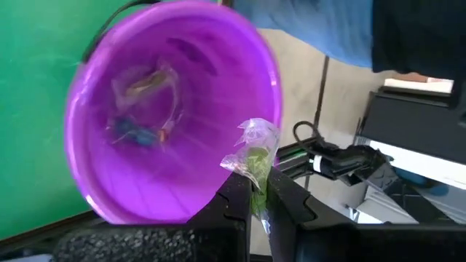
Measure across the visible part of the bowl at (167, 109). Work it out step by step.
True size ≈ 15.0 cm
Opposite edges: (84, 198), (246, 20)
Size in the image = √((246 - 84)² + (198 - 20)²) = 241 px
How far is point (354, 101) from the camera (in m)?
2.544
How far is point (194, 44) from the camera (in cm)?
20.8
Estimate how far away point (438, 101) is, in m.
2.325
